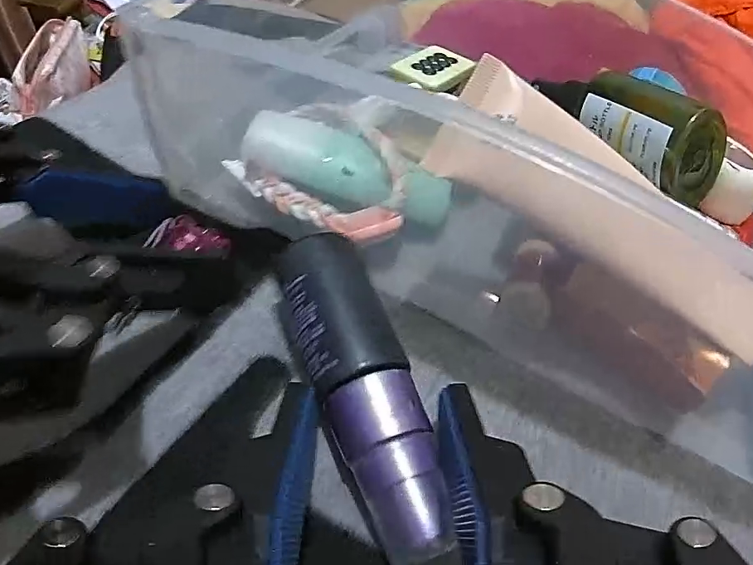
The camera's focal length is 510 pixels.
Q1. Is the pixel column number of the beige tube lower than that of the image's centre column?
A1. no

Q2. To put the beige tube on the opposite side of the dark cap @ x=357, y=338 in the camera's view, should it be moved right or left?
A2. left

